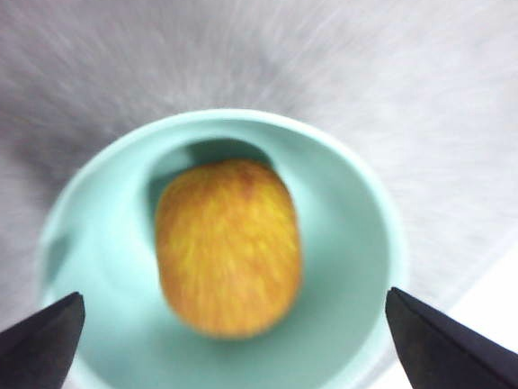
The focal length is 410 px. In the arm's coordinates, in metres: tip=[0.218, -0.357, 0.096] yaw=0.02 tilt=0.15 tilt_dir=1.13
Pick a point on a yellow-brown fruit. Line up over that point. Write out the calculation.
Yellow-brown fruit: pixel (228, 248)
Where the gripper would land: (235, 269)
Error right in the image ≈ -0.002 m
Error up in the image ≈ 0.008 m
Image right, in the arm's axes = (cos(yaw), sin(yaw)) = (cos(0.02), sin(0.02)) = (1.000, 0.020)
Image up, in the arm's axes = (-sin(yaw), cos(yaw)) = (-0.020, 1.000)
Move = error right · image right + error up · image up = -0.002 · (1.000, 0.020) + 0.008 · (-0.020, 1.000) = (-0.002, 0.008) m
Goal = tip + move = (0.218, -0.357) + (-0.002, 0.008) = (0.216, -0.349) m
Length of the move = √((-0.002)² + 0.008²) = 0.008 m
Lined up before moving (within 0.02 m)? 0.008 < 0.02, so yes
